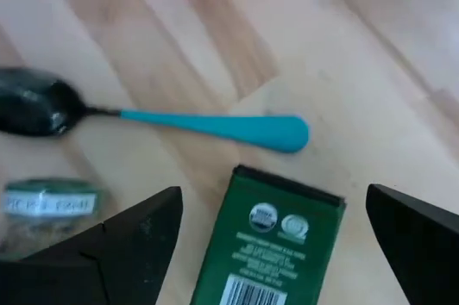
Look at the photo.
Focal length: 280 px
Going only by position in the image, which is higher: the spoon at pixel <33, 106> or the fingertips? the spoon at pixel <33, 106>
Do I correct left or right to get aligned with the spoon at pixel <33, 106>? left
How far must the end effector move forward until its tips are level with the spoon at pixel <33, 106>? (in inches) 2.3
